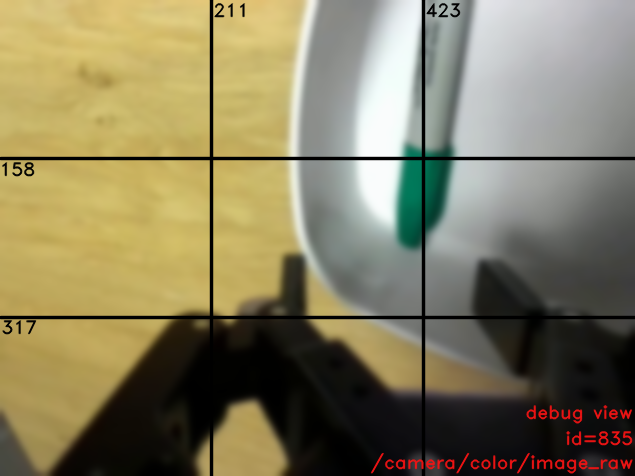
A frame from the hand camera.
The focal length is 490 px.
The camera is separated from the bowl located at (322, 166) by 205 millimeters.
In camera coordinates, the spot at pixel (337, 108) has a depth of 204 millimeters.
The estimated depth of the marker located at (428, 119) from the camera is 215 millimeters.
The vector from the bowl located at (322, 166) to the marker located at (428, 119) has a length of 52 millimeters.
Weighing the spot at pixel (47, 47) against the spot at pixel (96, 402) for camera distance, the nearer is the spot at pixel (47, 47).
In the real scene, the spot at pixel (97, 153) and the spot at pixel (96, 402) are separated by 295 millimeters, point to point.
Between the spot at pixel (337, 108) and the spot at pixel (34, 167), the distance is 260 millimeters.
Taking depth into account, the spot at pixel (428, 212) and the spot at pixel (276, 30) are 113 millimeters apart.
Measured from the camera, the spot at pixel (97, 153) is 318 millimeters away.
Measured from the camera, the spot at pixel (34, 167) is 348 millimeters away.
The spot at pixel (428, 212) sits 232 millimeters from the camera.
